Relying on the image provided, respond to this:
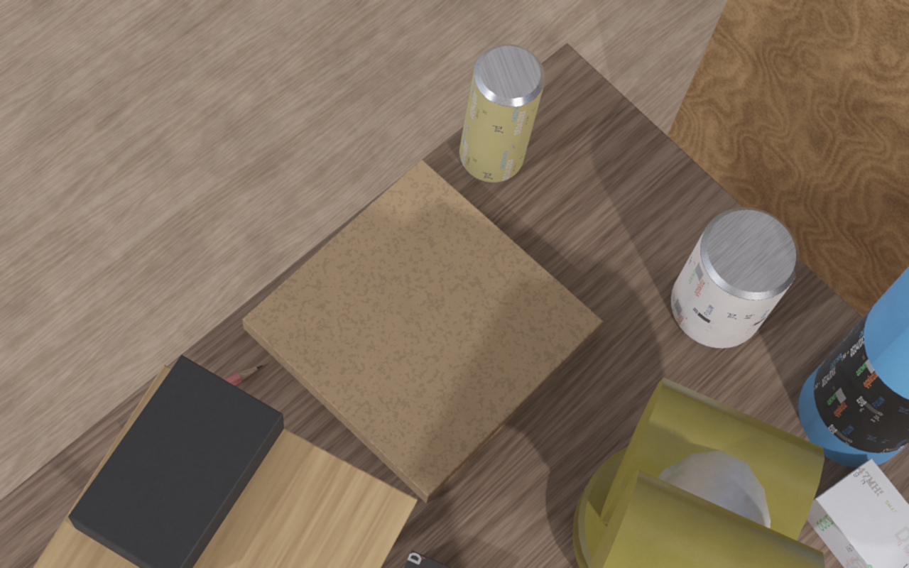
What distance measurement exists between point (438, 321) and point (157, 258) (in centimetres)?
92.5

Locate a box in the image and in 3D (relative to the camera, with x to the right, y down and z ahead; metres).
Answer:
[178,469], at (-0.155, 0.104, 0.861)

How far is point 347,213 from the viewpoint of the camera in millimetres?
2061

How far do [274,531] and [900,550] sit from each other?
48.7 cm

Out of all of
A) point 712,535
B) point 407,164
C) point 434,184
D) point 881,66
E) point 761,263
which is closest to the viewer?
point 712,535

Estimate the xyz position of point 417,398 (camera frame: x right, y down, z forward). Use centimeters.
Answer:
(-2.8, 8.6, 114.6)

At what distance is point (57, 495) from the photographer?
1.117 m

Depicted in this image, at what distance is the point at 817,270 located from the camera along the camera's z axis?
186.4 cm

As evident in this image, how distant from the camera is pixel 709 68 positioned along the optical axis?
175.6 cm

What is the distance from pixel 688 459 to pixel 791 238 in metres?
0.247

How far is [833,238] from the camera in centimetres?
179.0

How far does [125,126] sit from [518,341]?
107.1 centimetres

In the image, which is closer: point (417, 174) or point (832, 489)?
point (832, 489)

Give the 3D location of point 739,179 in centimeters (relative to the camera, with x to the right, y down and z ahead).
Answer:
(34.7, -12.7, 186.4)

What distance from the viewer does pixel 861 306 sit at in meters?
1.840

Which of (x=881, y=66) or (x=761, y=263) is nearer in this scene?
(x=761, y=263)

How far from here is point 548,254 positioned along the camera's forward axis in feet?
4.015

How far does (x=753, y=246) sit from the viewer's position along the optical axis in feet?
3.670
